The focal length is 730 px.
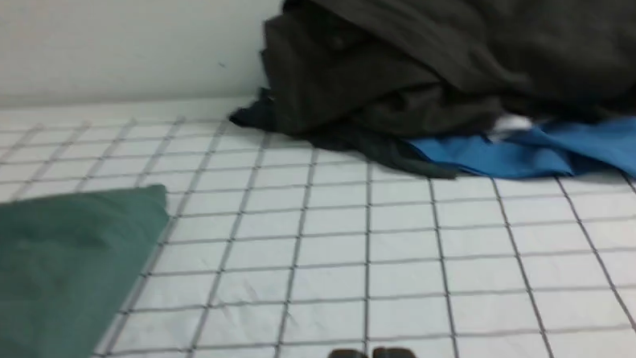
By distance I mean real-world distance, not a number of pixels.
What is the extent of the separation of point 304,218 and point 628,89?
286 millimetres

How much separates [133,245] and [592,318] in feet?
0.93

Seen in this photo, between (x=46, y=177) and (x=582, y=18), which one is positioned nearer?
(x=582, y=18)

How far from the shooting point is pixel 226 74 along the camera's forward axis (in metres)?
0.80

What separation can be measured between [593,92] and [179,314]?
356 mm

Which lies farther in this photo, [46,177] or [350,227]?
[46,177]

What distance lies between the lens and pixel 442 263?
473 mm

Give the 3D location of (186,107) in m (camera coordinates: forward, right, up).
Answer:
(0.772, -0.137, 0.074)

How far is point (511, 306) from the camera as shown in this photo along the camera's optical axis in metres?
0.42

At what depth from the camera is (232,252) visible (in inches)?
19.93

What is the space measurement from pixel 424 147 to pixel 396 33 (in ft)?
0.32

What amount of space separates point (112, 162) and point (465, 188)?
1.030 feet

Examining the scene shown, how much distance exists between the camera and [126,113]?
0.77 meters

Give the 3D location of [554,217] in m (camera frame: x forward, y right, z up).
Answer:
(0.512, 0.168, -0.027)

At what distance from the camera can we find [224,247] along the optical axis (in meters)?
0.51

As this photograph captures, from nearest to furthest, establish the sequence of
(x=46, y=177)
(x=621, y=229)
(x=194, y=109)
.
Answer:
1. (x=621, y=229)
2. (x=46, y=177)
3. (x=194, y=109)

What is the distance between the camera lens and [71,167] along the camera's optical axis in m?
0.66

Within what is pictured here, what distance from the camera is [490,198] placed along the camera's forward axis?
1.787 feet

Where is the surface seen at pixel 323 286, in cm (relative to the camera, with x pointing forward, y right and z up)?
(45.8, 0.4, -6.8)

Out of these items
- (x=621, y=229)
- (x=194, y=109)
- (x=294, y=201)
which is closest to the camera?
(x=621, y=229)

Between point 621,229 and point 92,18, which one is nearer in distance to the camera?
point 621,229

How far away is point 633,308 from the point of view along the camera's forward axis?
0.41 meters

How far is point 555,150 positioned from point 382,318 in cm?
22.9
